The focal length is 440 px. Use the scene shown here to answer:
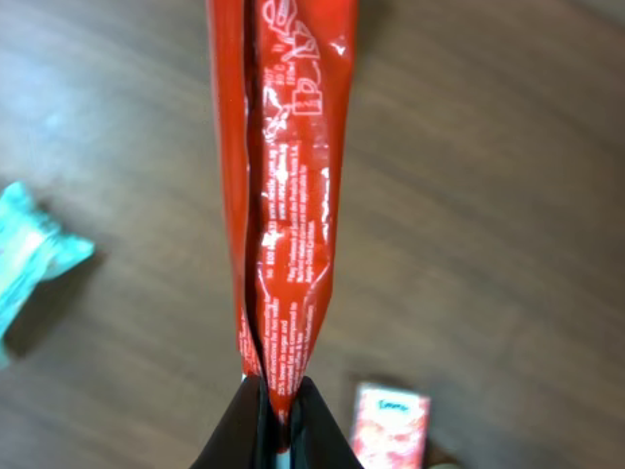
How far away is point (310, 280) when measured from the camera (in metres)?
0.079

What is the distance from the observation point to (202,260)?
14.36 inches

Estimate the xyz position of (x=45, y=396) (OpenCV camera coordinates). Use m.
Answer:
(-0.218, 0.133, 0.338)

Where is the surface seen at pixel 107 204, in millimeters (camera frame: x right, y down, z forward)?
(-174, -26, 357)

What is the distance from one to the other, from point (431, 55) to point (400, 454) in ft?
1.140

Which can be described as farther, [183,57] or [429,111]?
[429,111]

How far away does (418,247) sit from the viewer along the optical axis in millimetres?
392

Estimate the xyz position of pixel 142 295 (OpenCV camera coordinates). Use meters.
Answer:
(-0.143, 0.051, 0.355)

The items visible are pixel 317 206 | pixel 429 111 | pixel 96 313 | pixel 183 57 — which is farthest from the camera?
pixel 429 111

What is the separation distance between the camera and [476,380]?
390 mm

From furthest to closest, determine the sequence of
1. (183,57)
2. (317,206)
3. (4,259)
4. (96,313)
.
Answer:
(183,57)
(96,313)
(4,259)
(317,206)

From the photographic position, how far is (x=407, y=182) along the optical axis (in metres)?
0.395

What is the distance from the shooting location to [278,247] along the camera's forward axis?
0.078 meters

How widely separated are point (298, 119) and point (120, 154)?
33.2 centimetres

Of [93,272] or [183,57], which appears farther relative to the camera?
[183,57]

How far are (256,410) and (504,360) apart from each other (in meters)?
0.376

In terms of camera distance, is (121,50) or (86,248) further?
(121,50)

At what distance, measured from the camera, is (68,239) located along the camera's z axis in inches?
13.05

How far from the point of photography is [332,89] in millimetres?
76

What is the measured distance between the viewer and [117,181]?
360 millimetres

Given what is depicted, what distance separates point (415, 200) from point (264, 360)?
33.5 cm

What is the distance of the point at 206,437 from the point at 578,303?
1.139ft

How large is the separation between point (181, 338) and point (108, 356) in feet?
0.200
